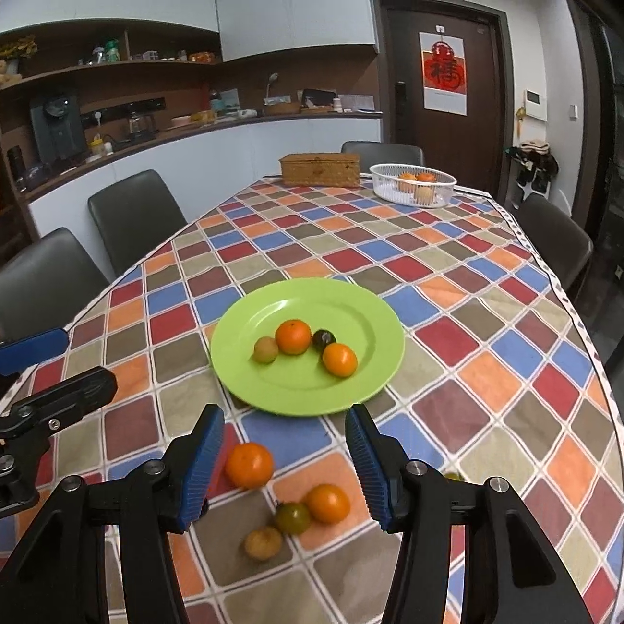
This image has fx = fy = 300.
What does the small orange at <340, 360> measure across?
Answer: 3.7 cm
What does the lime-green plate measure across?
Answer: 21.6 cm
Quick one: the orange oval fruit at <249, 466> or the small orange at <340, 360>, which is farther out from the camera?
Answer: the small orange
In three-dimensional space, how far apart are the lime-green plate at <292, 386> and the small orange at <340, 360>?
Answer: 5.5 cm
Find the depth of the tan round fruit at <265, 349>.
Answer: 30.9 cm
